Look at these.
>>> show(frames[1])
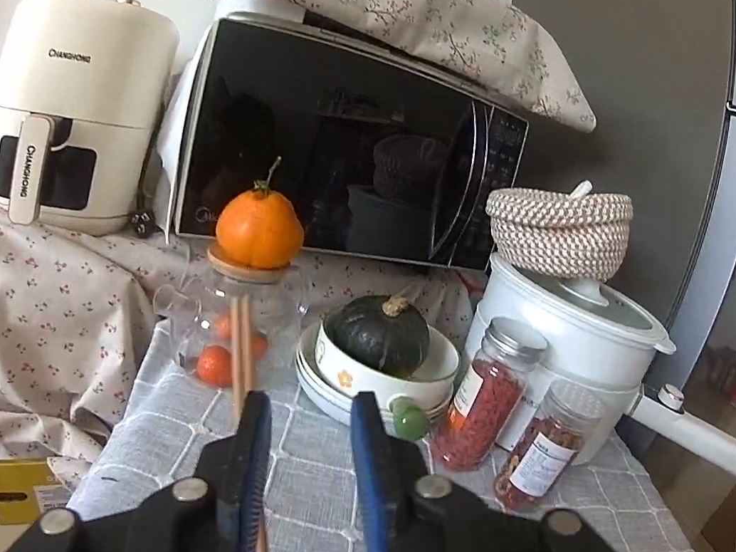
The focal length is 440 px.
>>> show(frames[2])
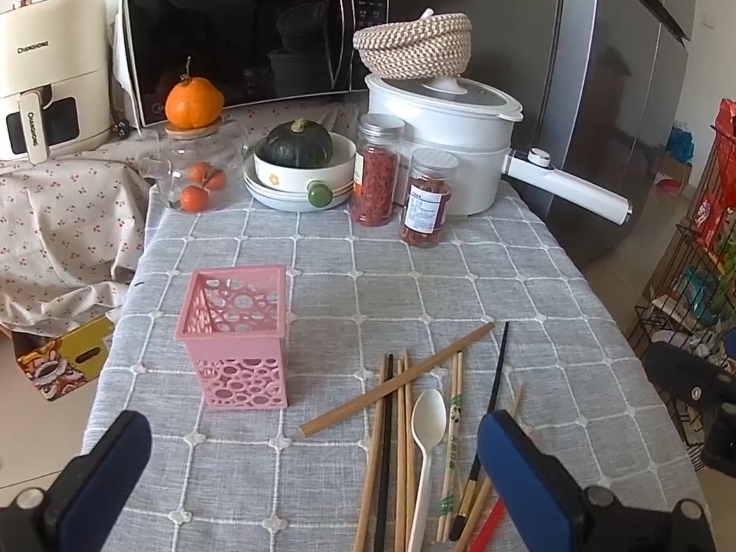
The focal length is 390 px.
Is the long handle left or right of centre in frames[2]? right
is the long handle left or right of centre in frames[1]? left
